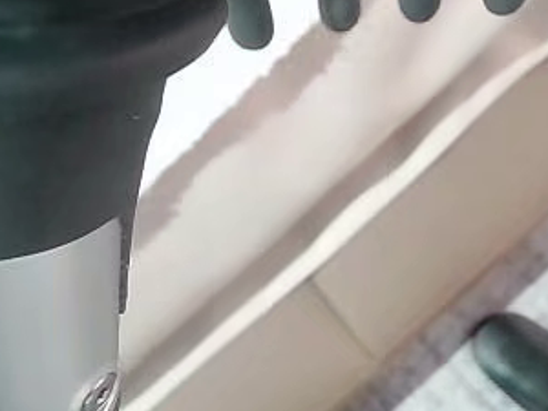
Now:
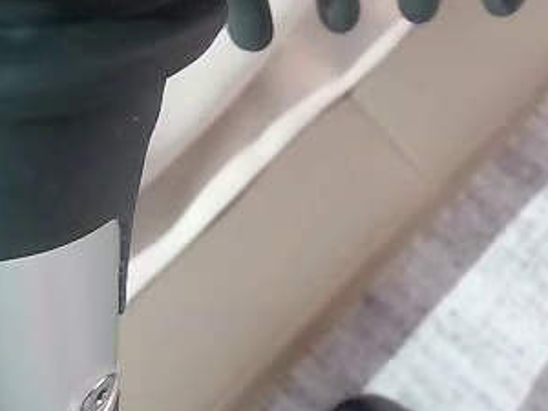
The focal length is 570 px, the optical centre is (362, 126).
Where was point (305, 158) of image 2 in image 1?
[522, 119]
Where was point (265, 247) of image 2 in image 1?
[486, 192]
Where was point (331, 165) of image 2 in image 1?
[542, 127]
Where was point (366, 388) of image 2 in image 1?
[508, 307]
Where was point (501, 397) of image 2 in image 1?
out of view
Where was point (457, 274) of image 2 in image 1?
out of view
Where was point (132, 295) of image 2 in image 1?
[384, 221]
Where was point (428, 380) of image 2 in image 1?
out of view
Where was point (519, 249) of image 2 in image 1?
out of view
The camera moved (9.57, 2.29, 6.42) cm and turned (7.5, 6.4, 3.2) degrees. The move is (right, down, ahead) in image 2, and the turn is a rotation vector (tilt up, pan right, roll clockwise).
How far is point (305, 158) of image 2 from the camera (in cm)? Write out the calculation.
Same point in image 1: (522, 119)
Lens distortion: small
Corrected for the turn = (522, 119) rotated by (-7.5, -6.4, -3.2) degrees = (457, 186)
Parallax in x = 457 − 305 = 152 px
Pixels from centre = 457 − 362 = 95 px
Depth = (focal length × move right − pixels from centre × move ahead) ÷ parallax = (570 × 9.57 − 95 × 6.42) ÷ 152 = (5454.9 − 609.9) ÷ 152 = 4845 ÷ 152 = 31.9 cm
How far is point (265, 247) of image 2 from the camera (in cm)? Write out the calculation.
Same point in image 1: (486, 192)
Lens distortion: small
Corrected for the turn = (486, 192) rotated by (-7.5, -6.4, -3.2) degrees = (428, 262)
Parallax in x = 428 − 265 = 163 px
Pixels from centre = 428 − 362 = 66 px
Depth = (focal length × move right − pixels from centre × move ahead) ÷ parallax = (570 × 9.57 − 66 × 6.42) ÷ 163 = (5454.9 − 423.72) ÷ 163 = 5031.18 ÷ 163 = 30.9 cm
